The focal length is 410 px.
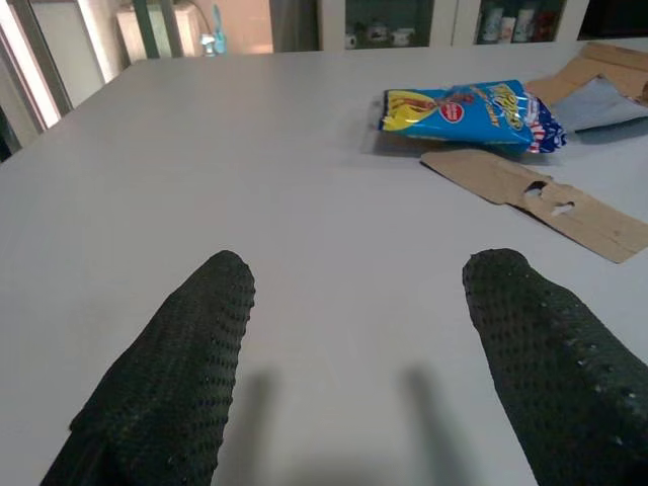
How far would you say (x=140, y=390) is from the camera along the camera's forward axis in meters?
0.059

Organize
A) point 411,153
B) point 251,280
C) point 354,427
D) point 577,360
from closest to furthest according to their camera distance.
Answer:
point 577,360
point 251,280
point 354,427
point 411,153

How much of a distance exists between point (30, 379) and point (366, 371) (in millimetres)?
137

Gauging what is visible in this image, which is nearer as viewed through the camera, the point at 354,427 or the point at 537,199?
the point at 354,427

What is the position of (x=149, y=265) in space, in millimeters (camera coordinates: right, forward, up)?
(-95, 225, -13)

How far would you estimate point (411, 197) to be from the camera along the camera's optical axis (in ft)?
0.894

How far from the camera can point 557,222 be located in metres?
0.240

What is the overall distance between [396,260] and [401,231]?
28 mm

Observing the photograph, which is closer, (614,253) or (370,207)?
(614,253)

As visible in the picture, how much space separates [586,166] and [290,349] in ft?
0.861

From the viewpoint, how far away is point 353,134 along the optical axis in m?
0.361

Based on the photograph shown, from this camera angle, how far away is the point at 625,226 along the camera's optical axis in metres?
0.235

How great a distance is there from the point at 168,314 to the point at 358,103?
15.37 inches

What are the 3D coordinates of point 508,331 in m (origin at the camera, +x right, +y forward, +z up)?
(0.036, 0.080, -0.017)

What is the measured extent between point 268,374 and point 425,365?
0.207 ft

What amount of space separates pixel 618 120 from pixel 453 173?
15.6 centimetres

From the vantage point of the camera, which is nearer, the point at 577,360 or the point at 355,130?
the point at 577,360

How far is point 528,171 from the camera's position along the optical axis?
28.2 cm

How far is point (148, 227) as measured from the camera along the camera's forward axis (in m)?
0.256

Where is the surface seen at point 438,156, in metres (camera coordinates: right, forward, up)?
(0.087, 0.309, 0.065)

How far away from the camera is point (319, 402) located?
0.505 ft

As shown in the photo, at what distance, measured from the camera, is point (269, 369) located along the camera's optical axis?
16.6 centimetres

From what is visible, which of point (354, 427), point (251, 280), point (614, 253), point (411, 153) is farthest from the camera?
point (411, 153)
